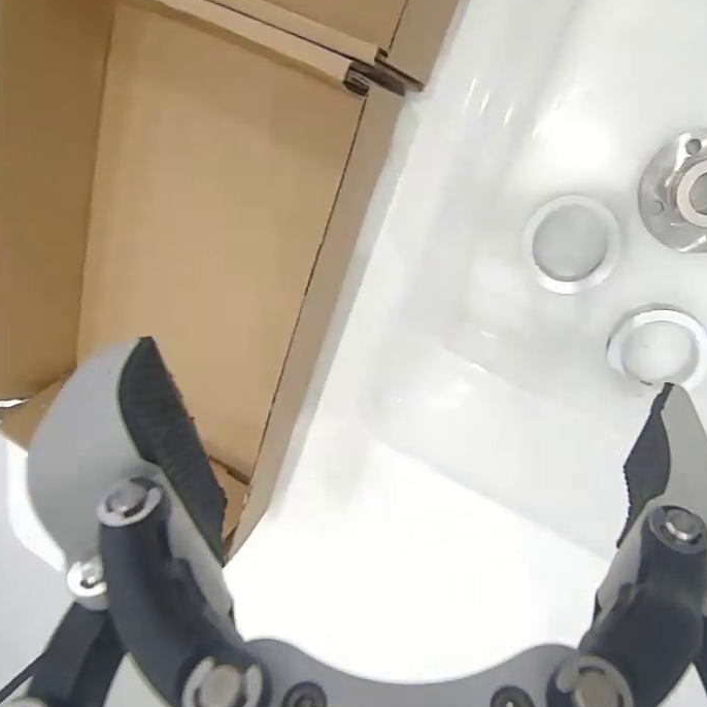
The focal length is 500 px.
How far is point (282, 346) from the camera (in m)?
0.333
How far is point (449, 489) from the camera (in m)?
0.329
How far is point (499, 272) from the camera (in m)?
0.274
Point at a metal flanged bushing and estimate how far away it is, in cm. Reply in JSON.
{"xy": [705, 189], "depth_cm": 21.7}
